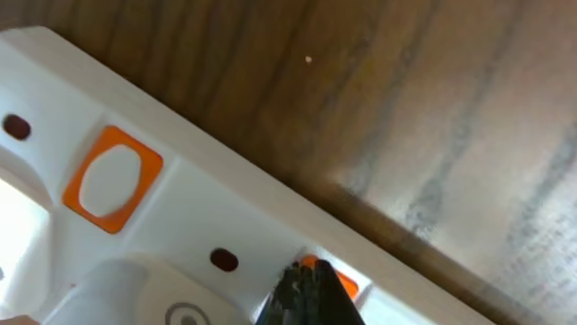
The depth of the spot at pixel x=534, y=203 is 10.8 cm.
The depth of the spot at pixel x=470, y=156 is 10.6 cm.
The depth of the spot at pixel x=329, y=181 is 11.5 cm.
The depth of the spot at pixel x=443, y=24 is 9.4 cm.
The depth of the spot at pixel x=413, y=275 is 11.7 cm.
The depth of the spot at pixel x=143, y=1 is 10.3 cm.
